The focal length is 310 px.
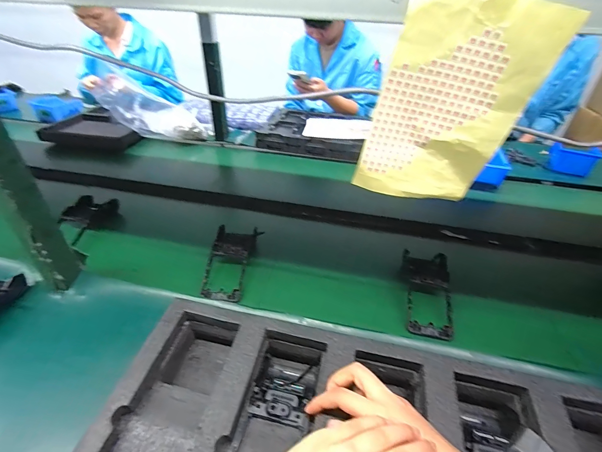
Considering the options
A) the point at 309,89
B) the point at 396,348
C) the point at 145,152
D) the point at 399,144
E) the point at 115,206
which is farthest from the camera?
the point at 309,89

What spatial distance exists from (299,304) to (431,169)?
341mm

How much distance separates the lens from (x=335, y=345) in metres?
0.389

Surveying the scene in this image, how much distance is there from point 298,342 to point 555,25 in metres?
0.398

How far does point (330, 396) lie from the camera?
32.2 cm

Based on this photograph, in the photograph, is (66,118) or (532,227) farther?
(66,118)

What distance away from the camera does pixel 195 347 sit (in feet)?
1.515

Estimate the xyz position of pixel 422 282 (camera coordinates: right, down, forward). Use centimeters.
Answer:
(21.9, 10.2, 56.1)

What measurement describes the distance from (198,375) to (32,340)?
0.878 feet

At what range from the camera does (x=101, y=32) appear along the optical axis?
132.6 centimetres

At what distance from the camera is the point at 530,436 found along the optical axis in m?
0.248

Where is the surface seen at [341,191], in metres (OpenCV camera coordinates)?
(0.145, -0.124, 1.112)

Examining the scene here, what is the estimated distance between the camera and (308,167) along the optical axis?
3.583 feet

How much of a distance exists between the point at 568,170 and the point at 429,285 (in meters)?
0.826

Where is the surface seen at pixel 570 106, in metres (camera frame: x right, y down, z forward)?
(1.171, -0.520, 1.360)

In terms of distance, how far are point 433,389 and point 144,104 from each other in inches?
44.60

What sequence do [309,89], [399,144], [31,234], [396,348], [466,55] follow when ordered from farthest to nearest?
[309,89] > [31,234] > [396,348] > [399,144] > [466,55]

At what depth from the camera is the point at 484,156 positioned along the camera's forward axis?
0.308 meters

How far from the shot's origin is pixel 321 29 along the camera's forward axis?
1260 mm

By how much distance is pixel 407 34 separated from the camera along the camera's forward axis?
0.251 m

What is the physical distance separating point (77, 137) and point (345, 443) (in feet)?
3.973

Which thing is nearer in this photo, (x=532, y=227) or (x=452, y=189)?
(x=452, y=189)
